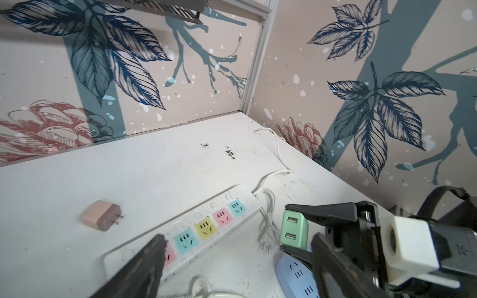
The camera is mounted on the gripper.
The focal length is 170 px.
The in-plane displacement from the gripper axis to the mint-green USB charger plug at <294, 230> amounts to 7.1 cm right and 9.1 cm down.
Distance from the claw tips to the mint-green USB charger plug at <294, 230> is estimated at 13.9 cm.
